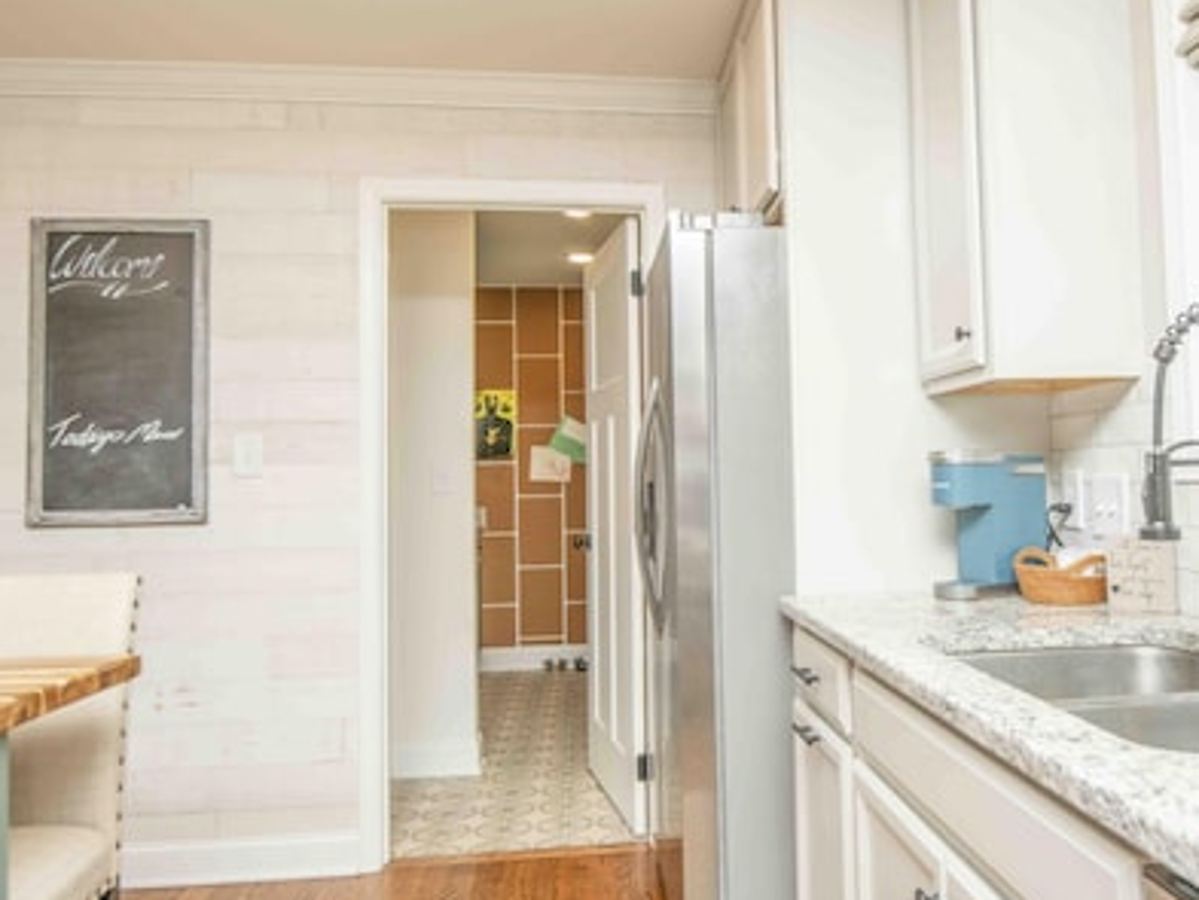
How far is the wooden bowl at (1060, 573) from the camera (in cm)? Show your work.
Edges: (1013, 574), (1108, 580)
Real span ≈ 18.7 cm
Span in pixels = √((1108 − 1013)² + (580 − 574)²) = 95 px
Focal length ≈ 950 px
Depth = focal length × real span / span in pixels = 950 × 18.7 / 95 = 187.0 cm
